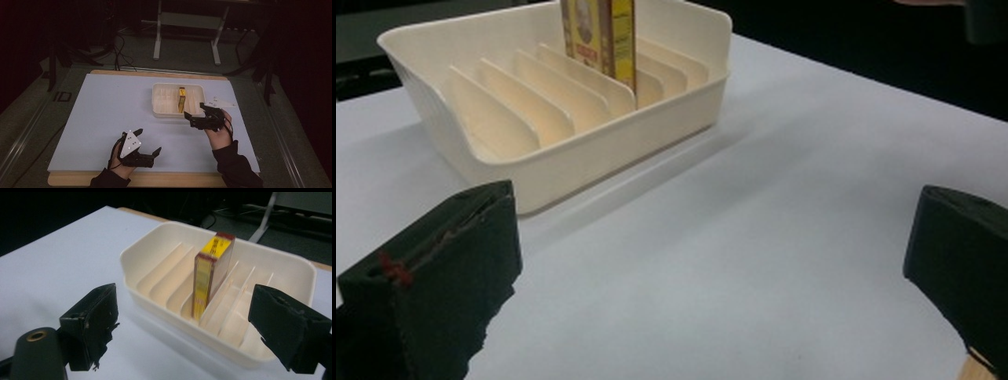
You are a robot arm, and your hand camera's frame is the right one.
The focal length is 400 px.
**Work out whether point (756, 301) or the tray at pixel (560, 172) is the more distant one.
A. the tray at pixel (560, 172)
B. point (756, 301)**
A

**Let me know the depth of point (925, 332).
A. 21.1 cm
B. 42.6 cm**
A

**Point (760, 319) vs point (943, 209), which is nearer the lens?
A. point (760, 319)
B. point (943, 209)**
B

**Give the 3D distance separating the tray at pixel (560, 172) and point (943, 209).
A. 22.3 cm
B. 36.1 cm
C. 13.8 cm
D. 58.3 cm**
A

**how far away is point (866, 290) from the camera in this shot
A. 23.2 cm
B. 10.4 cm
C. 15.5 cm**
A

